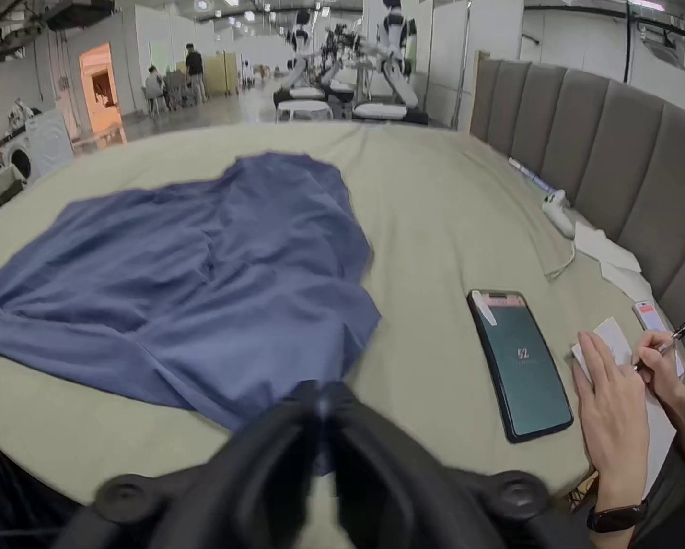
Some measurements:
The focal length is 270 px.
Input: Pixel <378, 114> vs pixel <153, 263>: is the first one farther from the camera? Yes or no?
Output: yes
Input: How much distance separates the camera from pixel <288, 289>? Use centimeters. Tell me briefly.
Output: Maybe 25.2 cm.
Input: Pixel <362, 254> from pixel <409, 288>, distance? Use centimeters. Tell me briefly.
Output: Roughly 6.8 cm in a straight line.
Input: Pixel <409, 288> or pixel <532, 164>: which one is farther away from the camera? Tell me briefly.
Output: I'd go with pixel <532, 164>.
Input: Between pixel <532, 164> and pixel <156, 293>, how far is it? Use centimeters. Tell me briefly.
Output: approx 94.3 cm
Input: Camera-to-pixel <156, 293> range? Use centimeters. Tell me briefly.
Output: 24.5 cm.
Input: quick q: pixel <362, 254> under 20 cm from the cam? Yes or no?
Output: no
